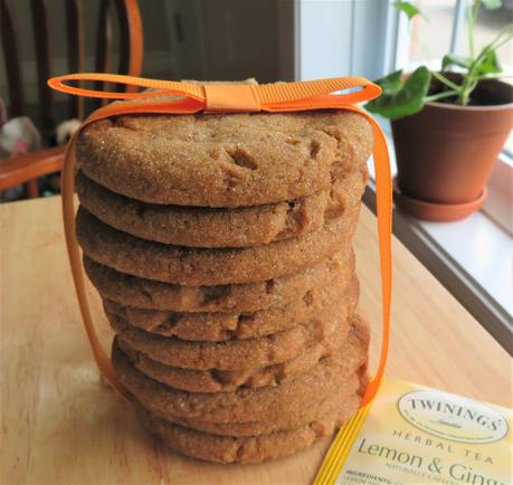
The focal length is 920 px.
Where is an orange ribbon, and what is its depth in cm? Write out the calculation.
Position in the image: (229, 103)
Endpoints: (68, 146), (390, 177)
Size in pixels = √((390 − 68)² + (177 − 146)²) = 323 px
True size ≈ 9.9 cm
Distance from the camera = focal length × true size ÷ size in pixels = 920 × 9.9 ÷ 323 = 28.2 cm
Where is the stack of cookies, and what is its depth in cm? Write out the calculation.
Position in the image: (230, 272)
Endpoints: (200, 114), (264, 459)
Size in pixels = √((264 − 200)² + (459 − 114)²) = 351 px
True size ≈ 10.4 cm
Distance from the camera = focal length × true size ÷ size in pixels = 920 × 10.4 ÷ 351 = 27.3 cm
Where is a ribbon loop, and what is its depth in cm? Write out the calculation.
Position in the image: (231, 93)
Endpoints: (48, 84), (377, 95)
Size in pixels = √((377 − 48)² + (95 − 84)²) = 329 px
True size ≈ 10.1 cm
Distance from the camera = focal length × true size ÷ size in pixels = 920 × 10.1 ÷ 329 = 28.2 cm
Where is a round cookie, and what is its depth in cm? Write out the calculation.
Position in the image: (222, 157)
Endpoints: (79, 161), (370, 150)
Size in pixels = √((370 − 79)² + (161 − 150)²) = 291 px
True size ≈ 8.2 cm
Distance from the camera = focal length × true size ÷ size in pixels = 920 × 8.2 ÷ 291 = 25.9 cm
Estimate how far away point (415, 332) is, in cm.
35.8
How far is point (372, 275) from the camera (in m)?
0.397
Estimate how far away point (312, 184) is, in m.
0.257
